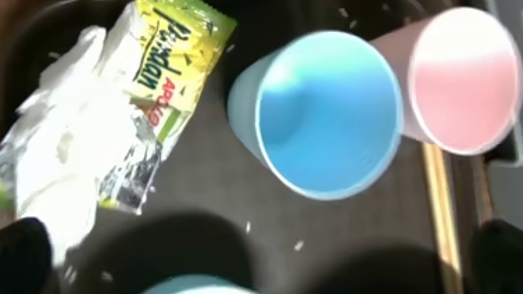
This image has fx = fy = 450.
Operator: If the light-blue cup near [314, 101] were knocked directly away from the pinkish-white cup near [450, 53], would it slide toward the right or left edge of the picture?
Robot: left
Operator: If arms enter from the left and right edges of the photo and the nearer arm always does the grasp, should the right arm take the pinkish-white cup near [450, 53]?
Robot: yes
